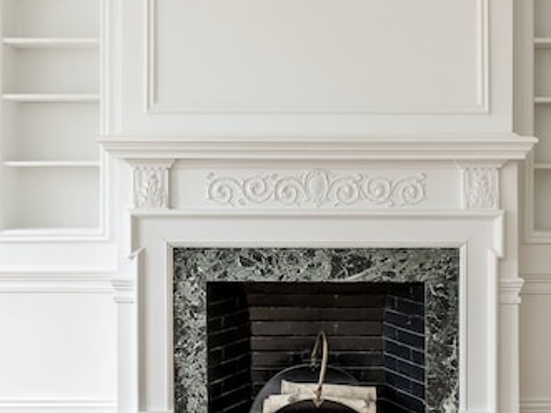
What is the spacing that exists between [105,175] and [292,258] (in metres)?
0.98

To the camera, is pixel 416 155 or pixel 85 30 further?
pixel 85 30

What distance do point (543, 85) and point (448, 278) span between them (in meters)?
1.12

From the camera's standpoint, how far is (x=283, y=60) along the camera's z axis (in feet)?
11.1

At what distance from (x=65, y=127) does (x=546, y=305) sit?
8.15ft

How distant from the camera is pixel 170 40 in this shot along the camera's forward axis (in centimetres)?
340

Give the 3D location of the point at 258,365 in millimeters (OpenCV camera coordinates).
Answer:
(-76, 747, 3702)

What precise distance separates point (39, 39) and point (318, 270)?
67.7 inches

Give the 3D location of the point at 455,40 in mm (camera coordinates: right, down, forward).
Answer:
(788, -725, 3344)

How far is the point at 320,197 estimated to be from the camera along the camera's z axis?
338cm

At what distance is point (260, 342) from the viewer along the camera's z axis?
369cm

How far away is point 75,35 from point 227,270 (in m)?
1.45

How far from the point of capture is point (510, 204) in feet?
11.0

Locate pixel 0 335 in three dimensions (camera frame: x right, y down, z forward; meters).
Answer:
(-1.27, 0.60, 3.72)

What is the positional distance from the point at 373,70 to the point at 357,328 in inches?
47.6

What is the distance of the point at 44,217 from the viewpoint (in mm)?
3944

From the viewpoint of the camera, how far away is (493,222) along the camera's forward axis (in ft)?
11.0

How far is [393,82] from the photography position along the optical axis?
3.36 metres

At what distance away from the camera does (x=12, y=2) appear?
12.6 feet
